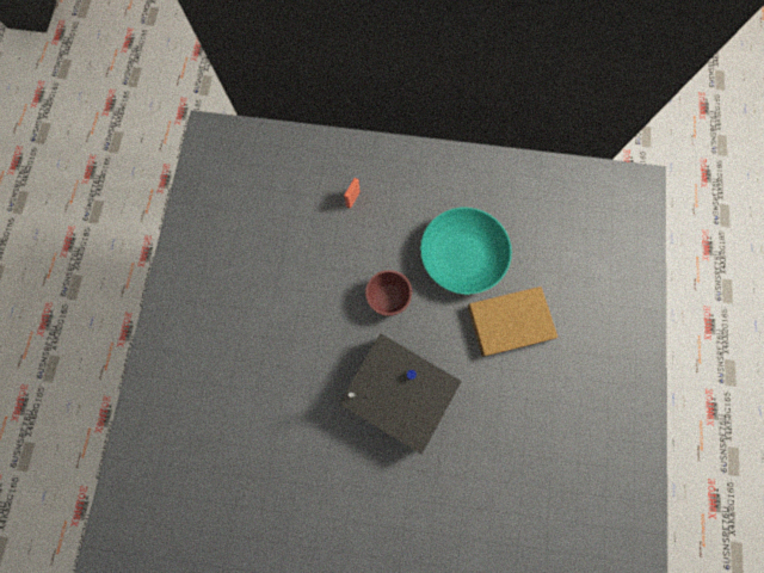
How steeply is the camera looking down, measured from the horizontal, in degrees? 77
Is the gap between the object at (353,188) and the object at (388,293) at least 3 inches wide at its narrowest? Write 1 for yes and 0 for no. 1
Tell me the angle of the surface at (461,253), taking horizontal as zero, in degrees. 0
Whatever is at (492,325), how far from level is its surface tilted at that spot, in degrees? 0
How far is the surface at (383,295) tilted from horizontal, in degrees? 1
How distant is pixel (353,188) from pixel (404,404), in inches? 16
